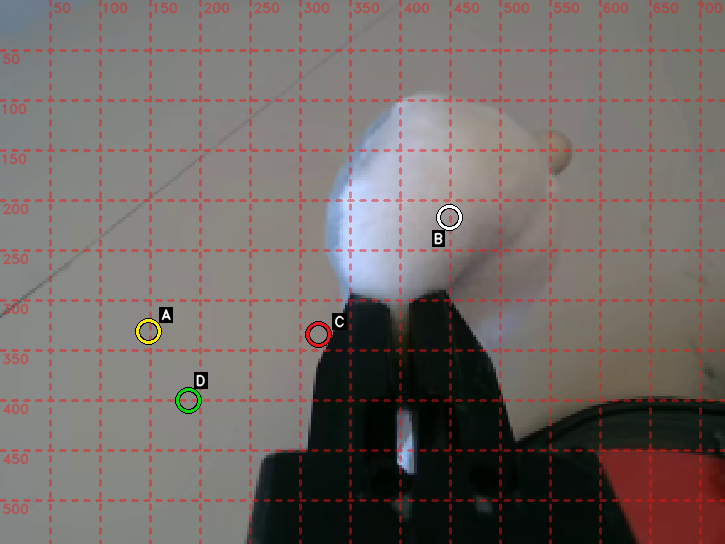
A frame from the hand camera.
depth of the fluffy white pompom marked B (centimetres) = 10.6
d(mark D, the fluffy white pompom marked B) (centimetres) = 19.0
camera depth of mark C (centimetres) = 24.6
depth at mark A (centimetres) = 27.2
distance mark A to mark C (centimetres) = 10.9
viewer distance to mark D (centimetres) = 23.7
